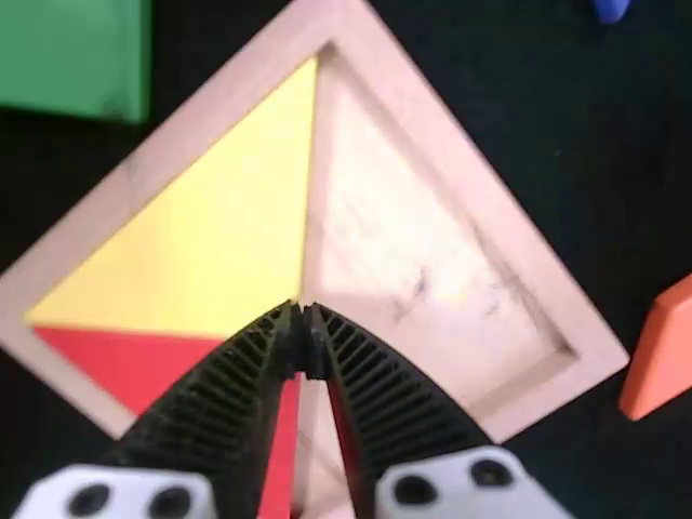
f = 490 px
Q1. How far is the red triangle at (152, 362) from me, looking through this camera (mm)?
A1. approx. 126mm

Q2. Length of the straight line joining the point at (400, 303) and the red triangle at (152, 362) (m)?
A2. approx. 0.065m

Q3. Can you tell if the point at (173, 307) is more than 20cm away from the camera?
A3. no

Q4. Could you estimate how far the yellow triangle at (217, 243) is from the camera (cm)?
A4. approx. 11.9cm

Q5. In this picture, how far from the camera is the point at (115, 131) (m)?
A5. approx. 0.113m

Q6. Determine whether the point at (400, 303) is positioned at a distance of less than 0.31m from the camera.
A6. yes

